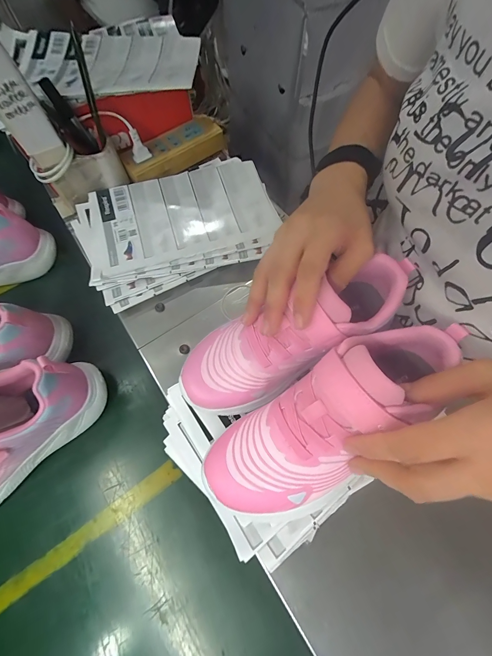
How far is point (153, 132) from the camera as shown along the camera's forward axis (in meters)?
0.442

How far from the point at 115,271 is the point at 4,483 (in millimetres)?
254

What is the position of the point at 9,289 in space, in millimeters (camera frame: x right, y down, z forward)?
(-339, -55, 418)

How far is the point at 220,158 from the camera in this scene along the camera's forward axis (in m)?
0.452

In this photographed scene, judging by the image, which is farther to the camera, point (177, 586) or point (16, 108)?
point (16, 108)

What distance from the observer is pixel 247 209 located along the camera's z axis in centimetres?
40.5

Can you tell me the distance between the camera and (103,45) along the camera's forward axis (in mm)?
410

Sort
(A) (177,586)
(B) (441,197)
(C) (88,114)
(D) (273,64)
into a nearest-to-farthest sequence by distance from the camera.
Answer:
(B) (441,197) → (A) (177,586) → (C) (88,114) → (D) (273,64)

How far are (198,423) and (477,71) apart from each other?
33.0 cm

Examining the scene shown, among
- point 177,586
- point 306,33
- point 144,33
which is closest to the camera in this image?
point 177,586

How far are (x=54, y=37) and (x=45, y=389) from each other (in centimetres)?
47.2

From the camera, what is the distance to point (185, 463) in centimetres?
28.8

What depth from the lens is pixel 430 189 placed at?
0.675ft

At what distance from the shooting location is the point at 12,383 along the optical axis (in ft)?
0.990

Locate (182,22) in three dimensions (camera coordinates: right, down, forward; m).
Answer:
(-0.168, -0.807, 0.772)

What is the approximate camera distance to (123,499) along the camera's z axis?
1.005 feet

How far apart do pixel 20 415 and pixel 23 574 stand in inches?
5.92

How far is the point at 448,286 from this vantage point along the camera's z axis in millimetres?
223

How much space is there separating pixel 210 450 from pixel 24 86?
1.324ft

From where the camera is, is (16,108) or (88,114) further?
(88,114)

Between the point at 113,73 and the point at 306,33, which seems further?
the point at 306,33

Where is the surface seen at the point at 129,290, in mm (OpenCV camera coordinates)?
(-144, -47, 363)

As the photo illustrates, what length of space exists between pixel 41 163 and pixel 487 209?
457mm
